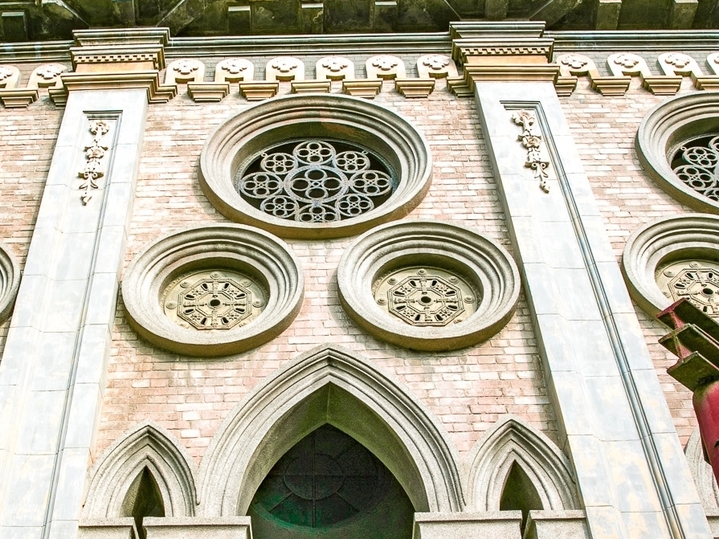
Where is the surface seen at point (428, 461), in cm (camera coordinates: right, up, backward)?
(44, -123, -749)

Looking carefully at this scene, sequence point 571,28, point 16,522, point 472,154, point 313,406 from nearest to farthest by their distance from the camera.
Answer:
point 16,522, point 313,406, point 472,154, point 571,28

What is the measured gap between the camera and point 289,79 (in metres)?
11.0

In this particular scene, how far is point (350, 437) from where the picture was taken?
864 cm

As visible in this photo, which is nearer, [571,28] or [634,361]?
[634,361]

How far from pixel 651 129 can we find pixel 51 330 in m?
5.59

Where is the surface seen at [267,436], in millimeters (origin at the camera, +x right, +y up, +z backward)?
(-619, -1113, -7696)

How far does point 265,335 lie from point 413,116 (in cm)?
321

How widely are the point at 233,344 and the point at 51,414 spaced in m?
1.37

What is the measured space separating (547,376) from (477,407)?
1.76 ft

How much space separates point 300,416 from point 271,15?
5155 mm

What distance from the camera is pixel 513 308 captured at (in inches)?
333

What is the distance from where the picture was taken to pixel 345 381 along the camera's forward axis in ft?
26.2

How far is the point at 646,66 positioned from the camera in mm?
11363

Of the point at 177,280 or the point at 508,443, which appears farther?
the point at 177,280

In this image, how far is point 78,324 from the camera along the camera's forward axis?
26.8ft

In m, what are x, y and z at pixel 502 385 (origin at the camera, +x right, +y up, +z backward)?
(0.97, -0.79, -7.99)

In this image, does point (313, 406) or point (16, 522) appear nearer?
point (16, 522)

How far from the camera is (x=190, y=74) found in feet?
36.2

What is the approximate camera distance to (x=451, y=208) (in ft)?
31.3

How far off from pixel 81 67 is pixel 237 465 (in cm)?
496

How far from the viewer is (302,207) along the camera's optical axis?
32.0 feet

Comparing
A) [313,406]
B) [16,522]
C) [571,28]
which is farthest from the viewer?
[571,28]
